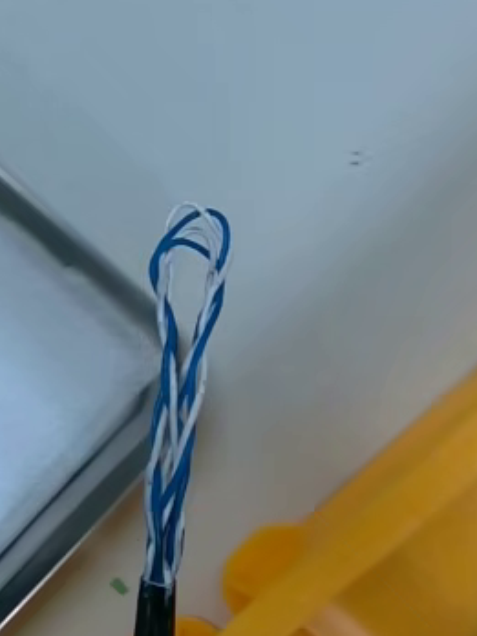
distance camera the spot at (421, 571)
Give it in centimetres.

Somewhere near 28.7 cm.

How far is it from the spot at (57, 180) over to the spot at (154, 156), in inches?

~1.4 in

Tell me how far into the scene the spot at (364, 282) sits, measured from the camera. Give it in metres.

0.274 m from the camera.

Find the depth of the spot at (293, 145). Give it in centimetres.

The depth is 26.6 cm.

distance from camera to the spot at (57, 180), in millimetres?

I'd say 264 mm.

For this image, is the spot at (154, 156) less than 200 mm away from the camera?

no

